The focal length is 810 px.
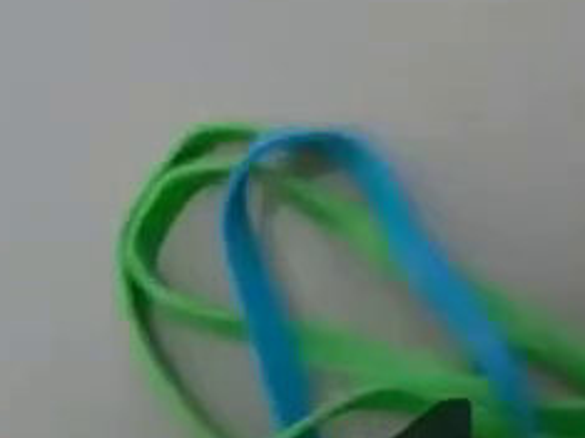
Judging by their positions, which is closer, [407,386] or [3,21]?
[407,386]

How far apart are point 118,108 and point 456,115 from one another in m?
0.051

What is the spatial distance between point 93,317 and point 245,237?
0.082 ft

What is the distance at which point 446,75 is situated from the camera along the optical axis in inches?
4.91

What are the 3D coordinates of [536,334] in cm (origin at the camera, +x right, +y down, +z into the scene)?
(3.6, 1.7, 11.4)

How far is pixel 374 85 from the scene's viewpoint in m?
0.126

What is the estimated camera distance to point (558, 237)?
118 millimetres

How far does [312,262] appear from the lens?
0.124m

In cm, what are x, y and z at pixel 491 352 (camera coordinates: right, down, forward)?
(2.9, 1.9, 11.4)

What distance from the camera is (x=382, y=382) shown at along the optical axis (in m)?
0.117

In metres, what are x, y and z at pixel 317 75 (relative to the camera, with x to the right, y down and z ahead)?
(0.004, -0.022, 0.128)

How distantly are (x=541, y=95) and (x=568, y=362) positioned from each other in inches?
1.62

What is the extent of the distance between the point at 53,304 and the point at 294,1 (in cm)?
5.8

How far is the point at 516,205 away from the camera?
0.393 feet

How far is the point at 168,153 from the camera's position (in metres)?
0.130

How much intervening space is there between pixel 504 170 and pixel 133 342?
2.36 inches

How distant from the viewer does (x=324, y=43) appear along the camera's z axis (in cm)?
12.9

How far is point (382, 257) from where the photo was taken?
0.122 m

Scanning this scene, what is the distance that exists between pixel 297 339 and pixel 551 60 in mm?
58
